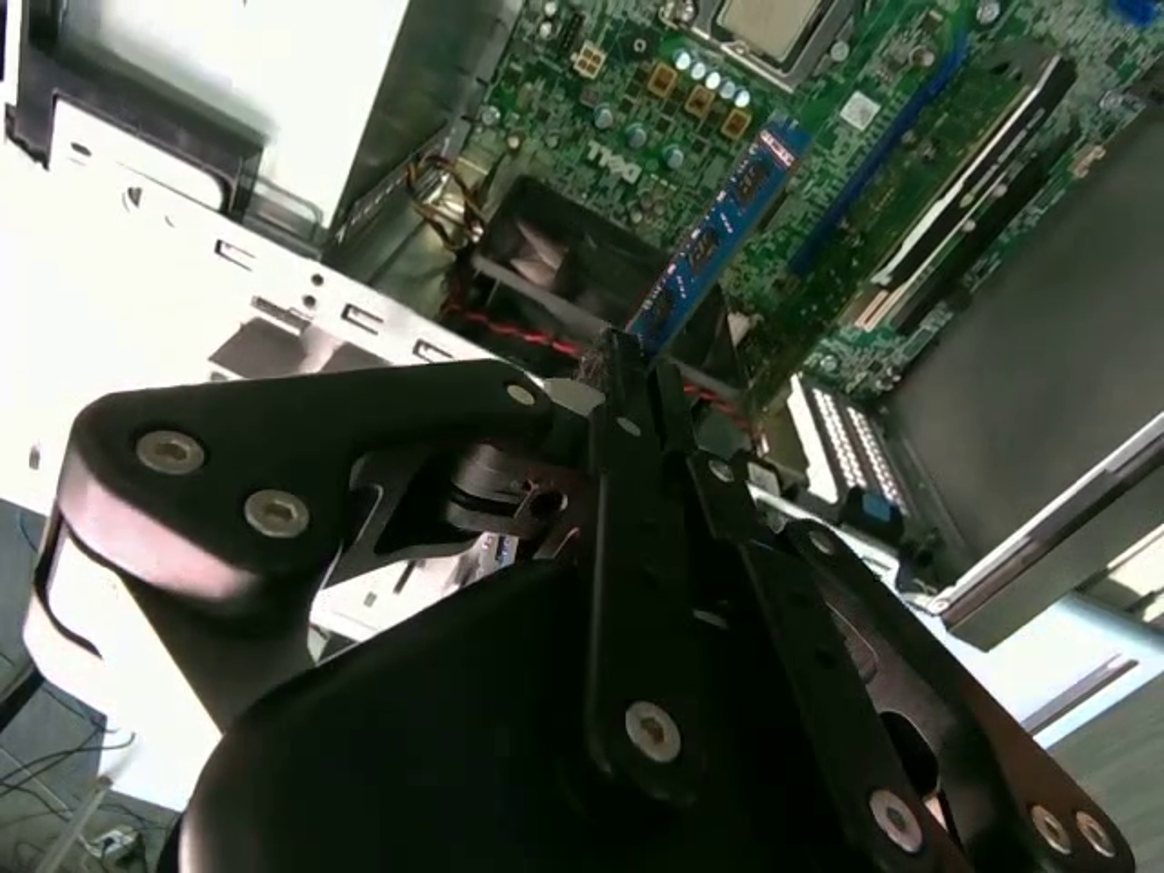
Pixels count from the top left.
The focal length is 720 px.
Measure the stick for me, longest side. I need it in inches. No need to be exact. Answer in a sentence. The estimate for the length of the stick is 2 inches.
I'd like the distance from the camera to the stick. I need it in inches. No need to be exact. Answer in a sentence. From the lens, the stick is about 6 inches away.
